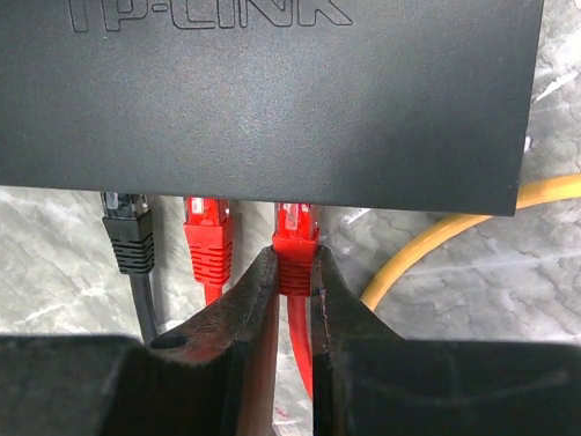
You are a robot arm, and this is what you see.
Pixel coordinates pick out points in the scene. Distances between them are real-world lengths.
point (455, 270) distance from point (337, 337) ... 80 mm.
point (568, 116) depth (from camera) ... 118 mm.
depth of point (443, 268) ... 143 mm.
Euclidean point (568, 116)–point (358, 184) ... 61 mm.
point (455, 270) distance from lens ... 142 mm.
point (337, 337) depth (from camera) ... 75 mm.
